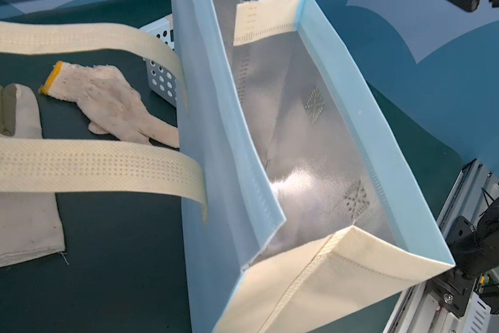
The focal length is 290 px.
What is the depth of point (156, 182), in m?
0.136
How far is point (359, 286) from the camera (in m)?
0.185
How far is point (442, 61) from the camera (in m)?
0.639
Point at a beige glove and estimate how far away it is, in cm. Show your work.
Pixel: (103, 95)
Edges: (57, 63), (153, 138)
Span in the image = √((153 − 57)² + (138 − 63)²) = 122 px
True span ≈ 17.2 cm
Depth = focal length × true span ÷ span in the image = 290 × 17.2 ÷ 122 = 40.9 cm
